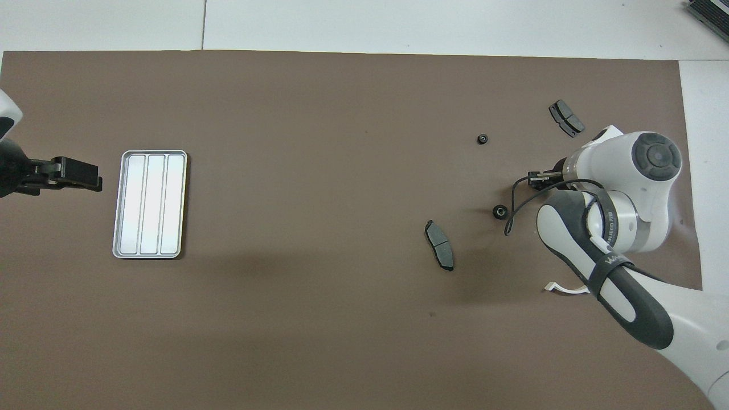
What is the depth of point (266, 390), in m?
0.821
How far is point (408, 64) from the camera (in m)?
0.929
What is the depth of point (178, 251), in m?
0.853
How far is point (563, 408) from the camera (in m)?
0.825
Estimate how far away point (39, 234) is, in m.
0.859
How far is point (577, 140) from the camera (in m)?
0.898
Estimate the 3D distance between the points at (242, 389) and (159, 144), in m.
0.572
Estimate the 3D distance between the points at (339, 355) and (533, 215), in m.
0.530
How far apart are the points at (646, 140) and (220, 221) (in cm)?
79.5
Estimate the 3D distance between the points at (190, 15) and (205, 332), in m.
0.744
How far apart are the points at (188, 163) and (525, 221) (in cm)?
77.5
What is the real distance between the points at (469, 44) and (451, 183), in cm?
34.6
